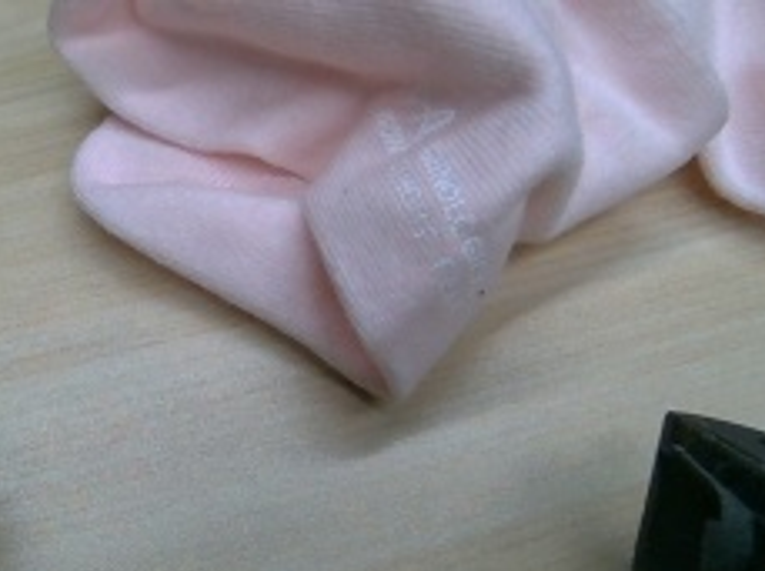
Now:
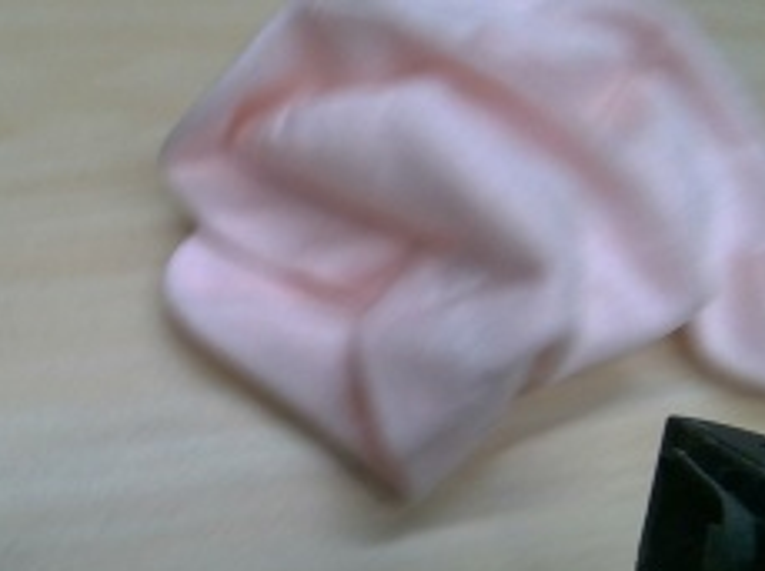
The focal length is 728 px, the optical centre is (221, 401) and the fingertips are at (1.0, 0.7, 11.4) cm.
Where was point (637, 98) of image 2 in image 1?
out of view
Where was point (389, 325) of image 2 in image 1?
[344, 188]
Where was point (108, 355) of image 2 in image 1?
[17, 274]
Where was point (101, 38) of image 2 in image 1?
out of view
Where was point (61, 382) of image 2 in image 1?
out of view
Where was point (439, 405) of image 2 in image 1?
[416, 271]
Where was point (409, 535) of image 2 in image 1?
[398, 441]
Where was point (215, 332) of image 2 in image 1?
[138, 227]
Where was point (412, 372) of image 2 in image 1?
[377, 237]
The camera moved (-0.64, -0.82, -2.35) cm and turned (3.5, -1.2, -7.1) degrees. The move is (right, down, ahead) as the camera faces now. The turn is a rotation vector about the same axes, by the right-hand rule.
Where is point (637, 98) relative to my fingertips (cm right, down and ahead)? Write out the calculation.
Match in image 1: out of view, so can't triangulate
Estimated depth ≈ 18.4 cm
Right of the camera ≈ 10.7 cm
Down from the camera ≈ -7.8 cm
From the fingertips = (right, down, depth) − fingertips = (10.7, -7.8, 18.4) − (1.0, 0.7, 11.4) = (9.7, -8.5, 7.0) cm
Would the fingertips close on that exact spot? no
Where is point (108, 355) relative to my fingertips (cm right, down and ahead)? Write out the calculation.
Match in image 1: (17, 274)
Lens distortion: small
Corrected for the turn = (17, 274) rotated by (-3.5, 1.2, 7.1) degrees = (49, 297)
Parallax in x = 49 − 108 = -59 px
Pixels from centre = 49 − 221 = -172 px
Depth = (focal length × move right − pixels from centre × move ahead) / parallax = (728 × (-0.64) − (-172) × (-2.35)) / (-59) = (-465.92 − 404.2) / (-59) = -870.12 / (-59) = 14.7 cm
Right of the camera = (x − centre x) × depth / focal length = (108 − 221) × 14.7 / 728 = -2.3 cm
Down from the camera = (y − centre y) × depth / focal length = (355 − 401) × 14.7 / 728 = -0.9 cm
From the fingertips = (right, down, depth) − fingertips = (-2.3, -0.9, 14.7) − (1.0, 0.7, 11.4) = (-3.3, -1.6, 3.3) cm
Would the fingertips close on that exact spot? no
